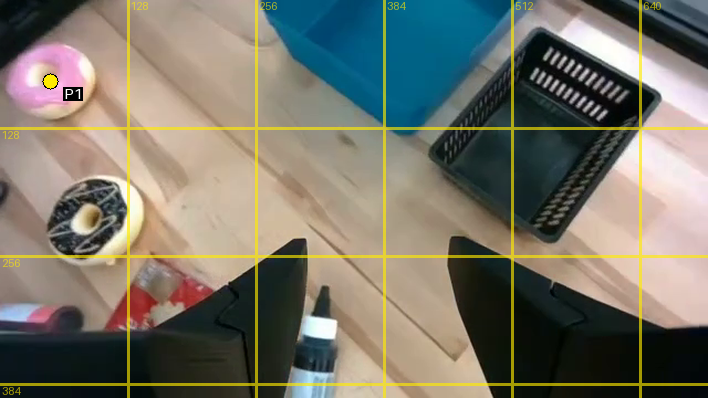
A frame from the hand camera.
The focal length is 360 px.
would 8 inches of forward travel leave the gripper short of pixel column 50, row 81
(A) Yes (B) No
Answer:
(A)
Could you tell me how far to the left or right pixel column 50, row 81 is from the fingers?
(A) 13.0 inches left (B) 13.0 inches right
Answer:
(A)
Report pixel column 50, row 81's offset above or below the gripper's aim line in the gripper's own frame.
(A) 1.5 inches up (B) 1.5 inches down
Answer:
(A)
